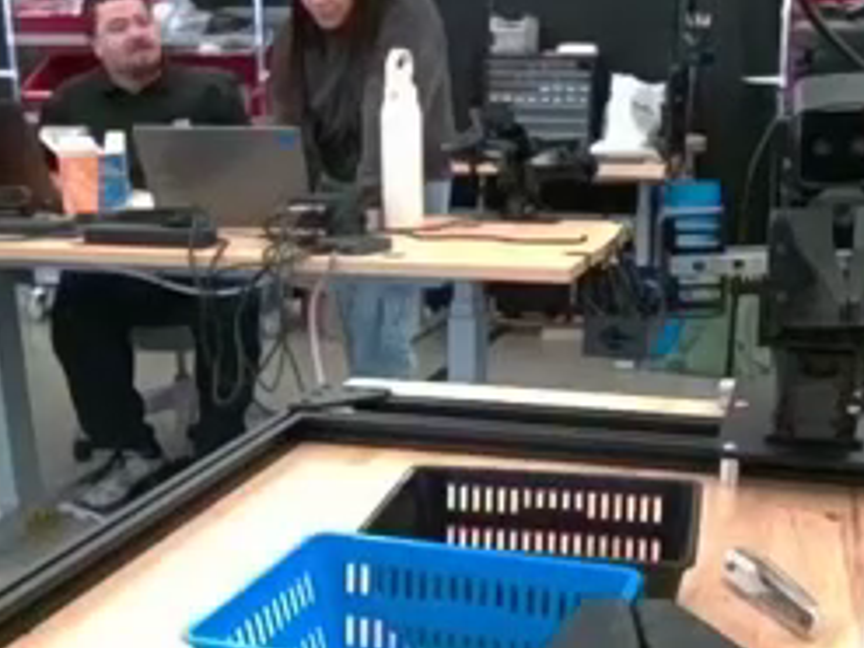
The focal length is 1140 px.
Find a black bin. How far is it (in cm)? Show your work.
Location: (613, 520)
Endpoints: (378, 506), (694, 541)
Size in the image = sqrt((694 - 378)**2 + (541 - 506)**2) = 318 px
Physical size ~ 16.0 cm
Depth = focal length * physical size / size in the image = 1140 * 16.0 / 318 = 57.4 cm
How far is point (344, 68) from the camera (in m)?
2.52
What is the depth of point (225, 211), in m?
2.31
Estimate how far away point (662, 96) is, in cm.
393.7
